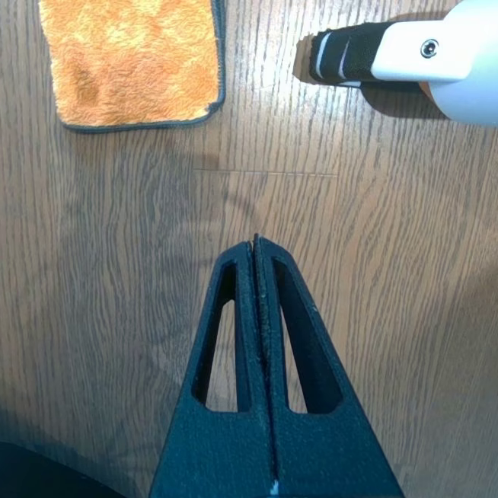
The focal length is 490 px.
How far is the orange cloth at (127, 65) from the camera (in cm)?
39.9
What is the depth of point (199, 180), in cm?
43.1
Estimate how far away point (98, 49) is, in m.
0.391
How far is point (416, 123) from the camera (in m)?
0.409
